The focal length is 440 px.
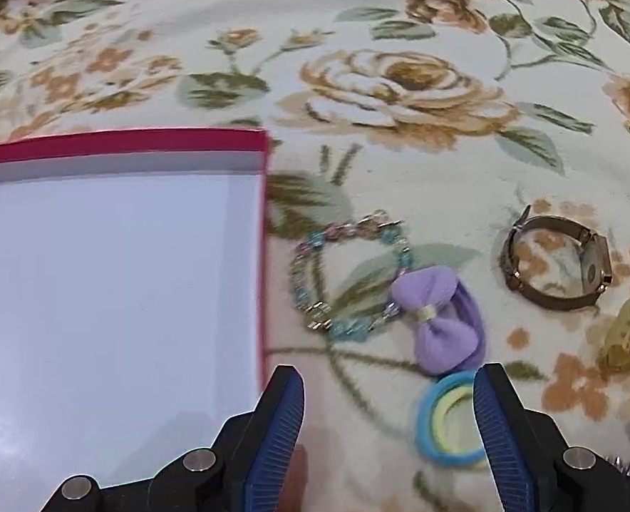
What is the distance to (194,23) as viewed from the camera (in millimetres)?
323

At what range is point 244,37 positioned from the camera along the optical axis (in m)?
0.314

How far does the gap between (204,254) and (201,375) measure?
60 millimetres

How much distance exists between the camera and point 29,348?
6.81 inches

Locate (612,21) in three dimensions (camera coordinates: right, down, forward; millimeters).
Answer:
(367, -311, 409)

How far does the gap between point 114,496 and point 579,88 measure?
0.406 m

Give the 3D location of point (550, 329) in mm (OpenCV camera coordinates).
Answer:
(114, 36, 190)

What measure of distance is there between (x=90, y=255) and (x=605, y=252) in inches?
10.63

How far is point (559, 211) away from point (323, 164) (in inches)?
5.58

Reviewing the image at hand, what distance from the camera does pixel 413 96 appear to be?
0.277m

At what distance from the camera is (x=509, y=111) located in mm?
274

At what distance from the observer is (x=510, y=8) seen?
377 mm

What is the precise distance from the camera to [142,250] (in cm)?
20.7

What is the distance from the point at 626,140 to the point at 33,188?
0.420 m

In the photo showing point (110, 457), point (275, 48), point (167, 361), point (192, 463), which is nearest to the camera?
point (192, 463)

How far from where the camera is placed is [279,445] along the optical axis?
94 mm

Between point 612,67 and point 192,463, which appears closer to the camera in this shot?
point 192,463

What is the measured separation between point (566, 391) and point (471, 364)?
0.164 ft

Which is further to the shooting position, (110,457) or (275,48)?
(275,48)

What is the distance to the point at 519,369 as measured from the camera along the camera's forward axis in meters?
0.178

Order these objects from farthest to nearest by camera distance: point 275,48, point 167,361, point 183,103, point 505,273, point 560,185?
point 275,48
point 183,103
point 560,185
point 505,273
point 167,361

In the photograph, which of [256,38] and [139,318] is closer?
[139,318]

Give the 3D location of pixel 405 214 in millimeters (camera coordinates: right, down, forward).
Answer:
(47, -22, 226)
